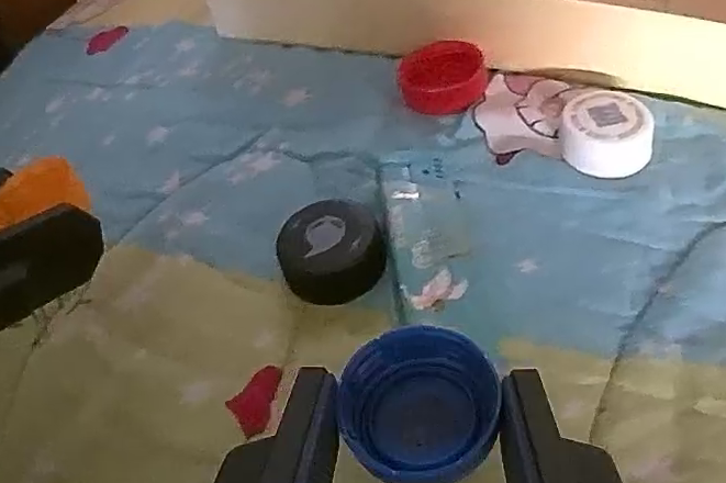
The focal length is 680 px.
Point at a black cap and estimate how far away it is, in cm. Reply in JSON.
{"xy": [328, 246], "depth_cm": 18.1}
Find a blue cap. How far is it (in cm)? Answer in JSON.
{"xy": [421, 394], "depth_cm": 12.5}
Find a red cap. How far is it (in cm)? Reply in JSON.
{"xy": [445, 77], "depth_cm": 23.5}
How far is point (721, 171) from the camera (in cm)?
19.5
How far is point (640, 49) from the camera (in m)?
0.215
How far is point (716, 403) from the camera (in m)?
0.146
